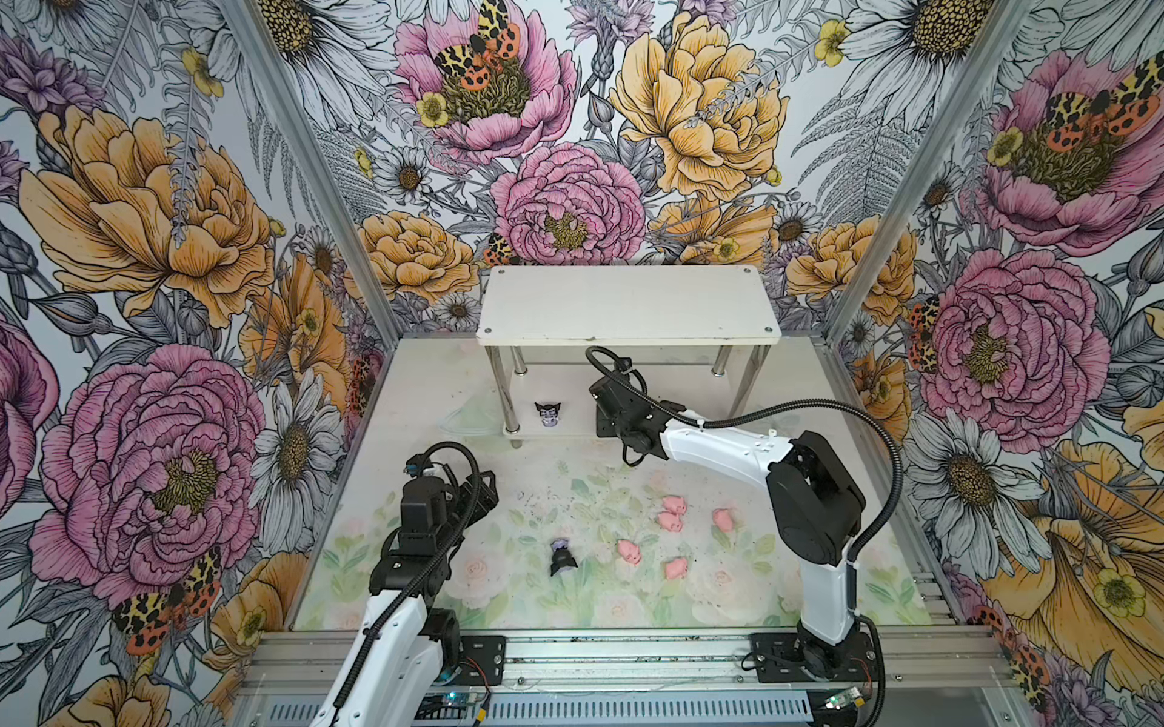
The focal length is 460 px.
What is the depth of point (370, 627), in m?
0.522
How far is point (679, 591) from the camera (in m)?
0.828
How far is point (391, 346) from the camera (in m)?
1.241
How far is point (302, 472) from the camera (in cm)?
88.2
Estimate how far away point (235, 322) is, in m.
0.714
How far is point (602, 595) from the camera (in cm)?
82.0
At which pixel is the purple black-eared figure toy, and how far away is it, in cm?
(549, 414), 92.7 cm
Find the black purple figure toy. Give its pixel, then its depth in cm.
(561, 558), 83.8 cm
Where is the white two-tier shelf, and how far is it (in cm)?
(519, 309), 79.6 cm
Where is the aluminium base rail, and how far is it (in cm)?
(579, 658), 76.7 cm
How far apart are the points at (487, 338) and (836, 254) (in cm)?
85.8
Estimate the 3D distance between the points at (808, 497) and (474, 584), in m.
0.602
